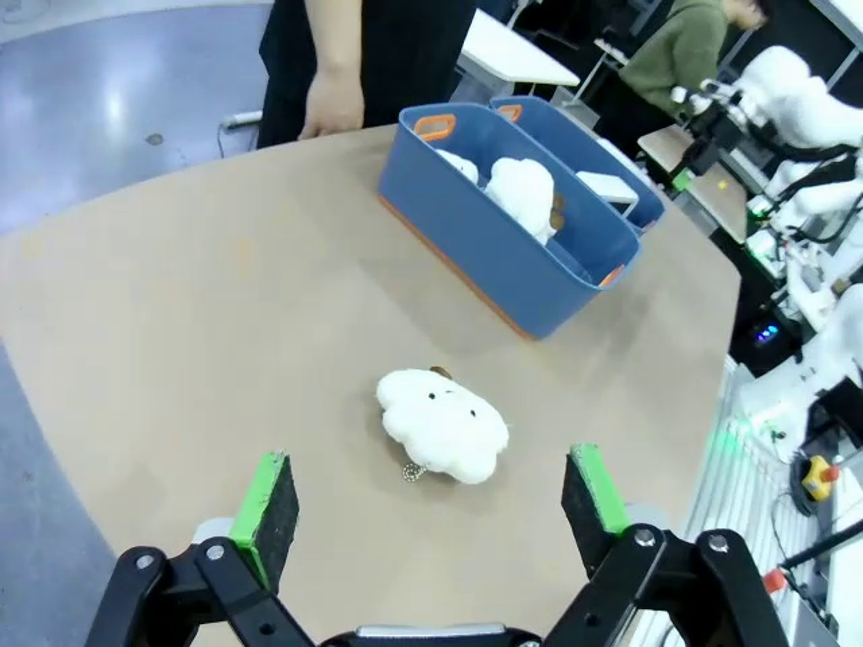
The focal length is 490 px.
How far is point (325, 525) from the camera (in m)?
0.296
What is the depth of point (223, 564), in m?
0.086
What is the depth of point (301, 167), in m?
0.503
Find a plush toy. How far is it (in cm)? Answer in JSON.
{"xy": [444, 425], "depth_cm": 32.6}
